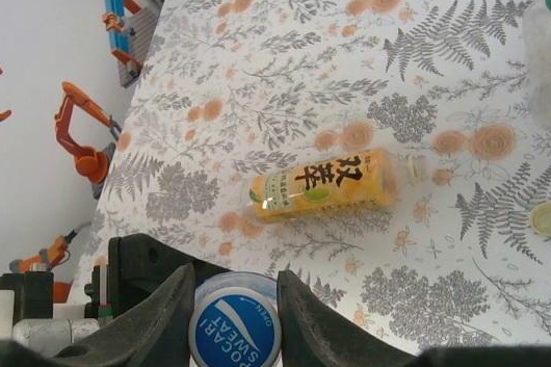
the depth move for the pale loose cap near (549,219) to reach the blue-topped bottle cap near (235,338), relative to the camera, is closer
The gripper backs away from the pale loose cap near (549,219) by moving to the left.
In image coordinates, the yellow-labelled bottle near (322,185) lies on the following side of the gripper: right.
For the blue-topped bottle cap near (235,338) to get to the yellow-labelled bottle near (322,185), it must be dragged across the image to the right.
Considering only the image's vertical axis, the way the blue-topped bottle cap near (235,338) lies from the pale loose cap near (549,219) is down.
